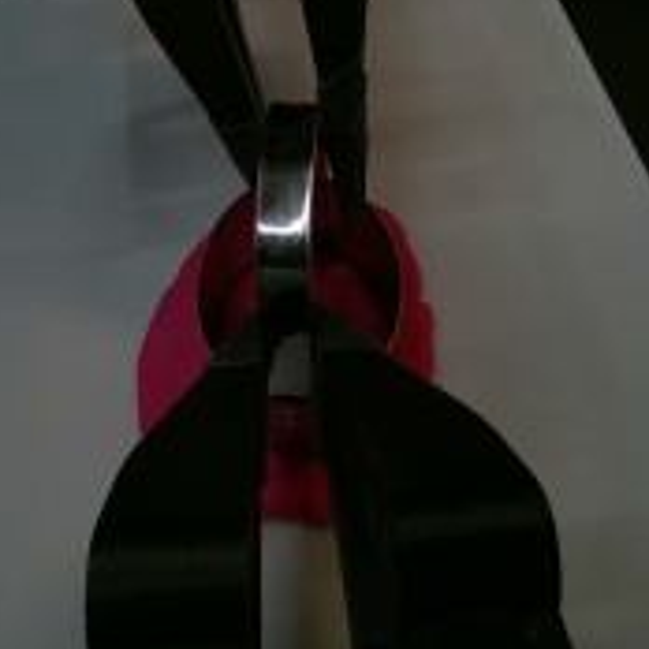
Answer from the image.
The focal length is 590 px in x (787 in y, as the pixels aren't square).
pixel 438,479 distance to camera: 8.3 centimeters
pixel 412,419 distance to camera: 9.9 centimeters
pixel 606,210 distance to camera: 19.0 centimeters
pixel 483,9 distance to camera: 21.6 centimeters
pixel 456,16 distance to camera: 21.6 centimeters
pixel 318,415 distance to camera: 12.4 centimeters
